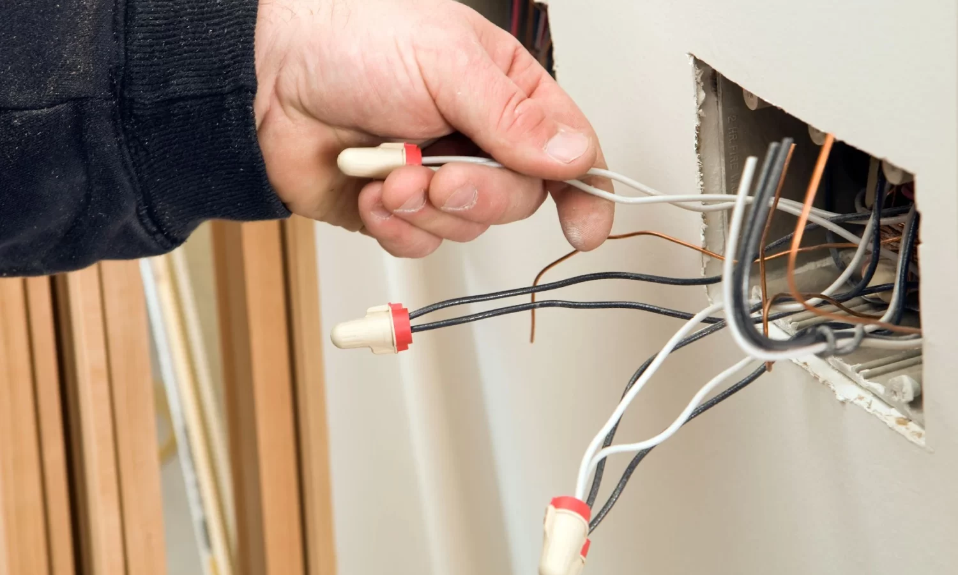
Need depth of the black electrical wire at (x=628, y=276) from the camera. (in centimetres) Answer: Depth: 41.7 cm.
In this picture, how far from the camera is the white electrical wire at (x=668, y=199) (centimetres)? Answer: Around 40.0 cm.
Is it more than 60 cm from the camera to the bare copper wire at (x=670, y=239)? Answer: no
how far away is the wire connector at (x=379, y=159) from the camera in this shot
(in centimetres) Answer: Its depth is about 42.8 cm.
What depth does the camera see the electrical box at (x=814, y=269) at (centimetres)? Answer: About 44.1 cm.
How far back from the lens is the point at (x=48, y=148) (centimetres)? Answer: 43.6 cm from the camera.
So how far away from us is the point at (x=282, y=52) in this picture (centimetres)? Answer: 47.0 cm, roughly.
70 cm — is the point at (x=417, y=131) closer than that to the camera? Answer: yes
